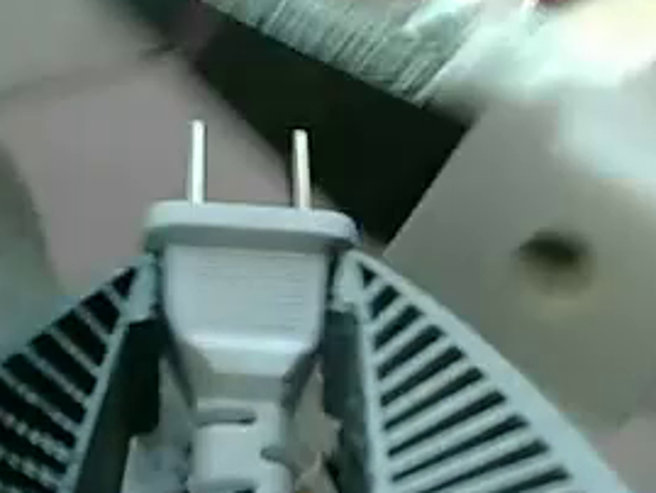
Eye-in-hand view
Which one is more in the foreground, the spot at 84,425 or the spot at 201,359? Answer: spot at 84,425
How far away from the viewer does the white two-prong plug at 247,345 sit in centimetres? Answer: 12.5
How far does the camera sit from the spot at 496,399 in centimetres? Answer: 10.6
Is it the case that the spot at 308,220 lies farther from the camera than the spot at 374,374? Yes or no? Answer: yes
